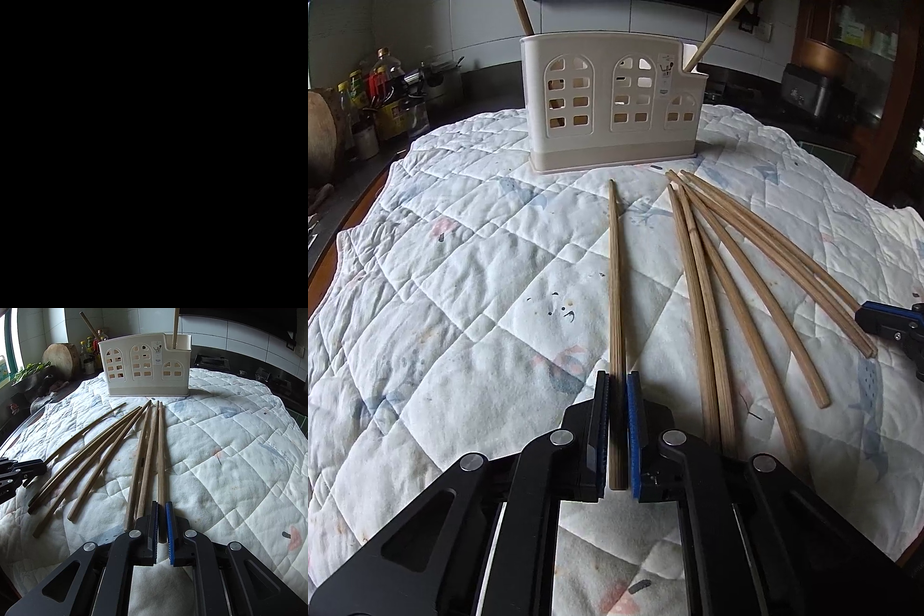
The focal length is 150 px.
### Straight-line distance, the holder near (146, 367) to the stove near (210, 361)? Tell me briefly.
Between the holder near (146, 367) and the stove near (210, 361), the distance is 25.1 inches.

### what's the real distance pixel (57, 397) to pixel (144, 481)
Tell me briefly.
The straight-line distance between pixel (57, 397) and pixel (144, 481) is 25.2 inches.

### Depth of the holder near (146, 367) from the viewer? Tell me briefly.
The camera is separated from the holder near (146, 367) by 9.9 inches.

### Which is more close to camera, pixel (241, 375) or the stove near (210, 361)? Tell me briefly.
Comparing pixel (241, 375) with the stove near (210, 361), the nearer to the camera is pixel (241, 375).

